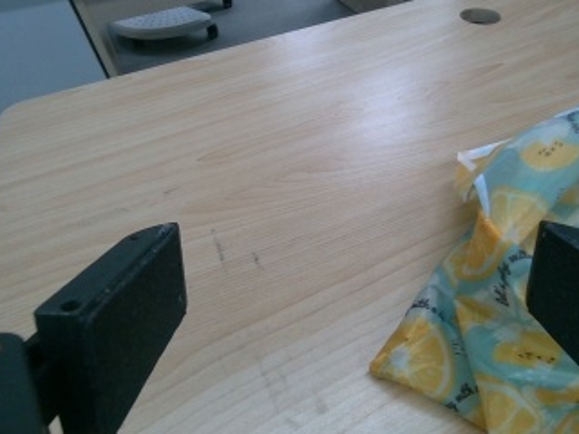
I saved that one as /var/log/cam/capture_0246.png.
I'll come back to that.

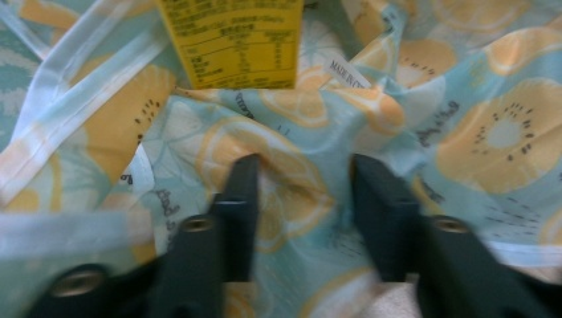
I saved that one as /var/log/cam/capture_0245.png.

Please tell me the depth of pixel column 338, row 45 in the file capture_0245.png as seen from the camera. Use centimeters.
16.7
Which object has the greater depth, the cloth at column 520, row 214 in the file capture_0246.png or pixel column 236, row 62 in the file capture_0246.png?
pixel column 236, row 62 in the file capture_0246.png
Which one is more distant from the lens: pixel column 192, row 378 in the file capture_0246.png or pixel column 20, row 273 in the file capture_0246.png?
pixel column 20, row 273 in the file capture_0246.png
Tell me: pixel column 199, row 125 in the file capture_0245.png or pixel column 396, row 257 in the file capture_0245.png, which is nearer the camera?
pixel column 396, row 257 in the file capture_0245.png
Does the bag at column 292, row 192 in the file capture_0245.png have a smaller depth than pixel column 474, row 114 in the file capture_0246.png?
Yes.
